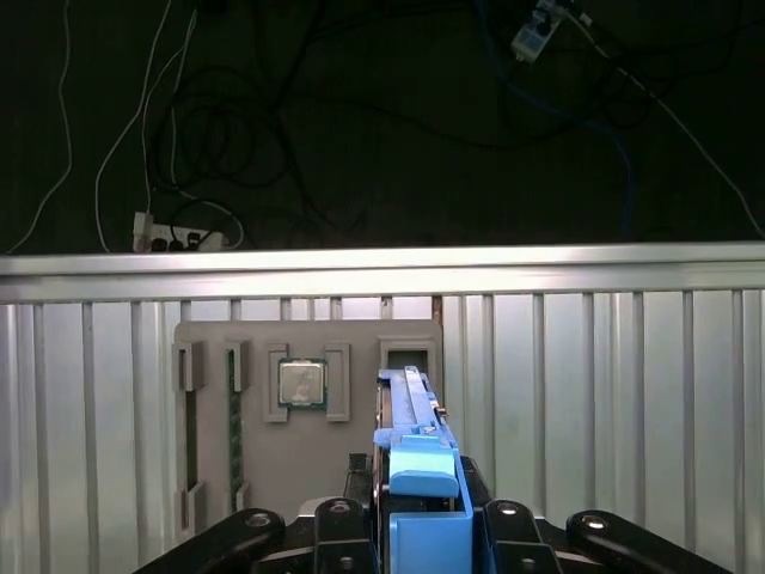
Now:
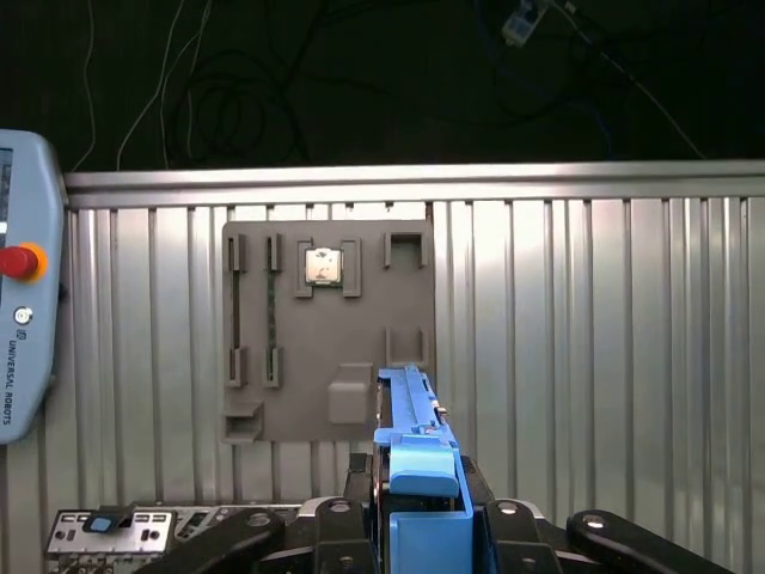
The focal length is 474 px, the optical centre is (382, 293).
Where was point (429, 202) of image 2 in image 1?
[437, 296]
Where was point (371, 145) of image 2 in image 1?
[369, 169]
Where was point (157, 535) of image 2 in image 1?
out of view
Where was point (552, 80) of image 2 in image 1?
[566, 98]
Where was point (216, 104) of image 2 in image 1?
[202, 125]
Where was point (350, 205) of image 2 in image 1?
[337, 299]
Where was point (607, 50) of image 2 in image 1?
[626, 66]
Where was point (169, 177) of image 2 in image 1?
[108, 264]
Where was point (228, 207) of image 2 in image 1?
[183, 302]
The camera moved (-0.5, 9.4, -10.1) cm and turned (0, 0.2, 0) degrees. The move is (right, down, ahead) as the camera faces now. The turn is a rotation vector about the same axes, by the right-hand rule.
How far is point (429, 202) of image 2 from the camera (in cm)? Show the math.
Match in image 1: (437, 296)
Lens distortion: small
Corrected for the turn = (437, 296) rotated by (0, -0.2, 0) degrees = (435, 296)
Disparity in y = 296 − 202 = 94 px
Pixels from centre = 296 − 293 = 3 px
Depth = (focal length × move down − pixels from centre × move ahead) / disparity = (474 × 9.4 − 3 × (-10.1)) / 94 = (4455.6 − (-30.3)) / 94 = 4485.9 / 94 = 47.7 cm
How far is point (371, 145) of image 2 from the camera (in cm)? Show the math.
Match in image 1: (369, 169)
Lens distortion: small
Corrected for the turn = (369, 169) rotated by (0, -0.2, 0) degrees = (367, 169)
Disparity in y = 169 − 145 = 24 px
Pixels from centre = 169 − 293 = -124 px
Depth = (focal length × move down − pixels from centre × move ahead) / disparity = (474 × 9.4 − (-124) × (-10.1)) / 24 = (4455.6 − 1252.4) / 24 = 3203.2 / 24 = 133.5 cm
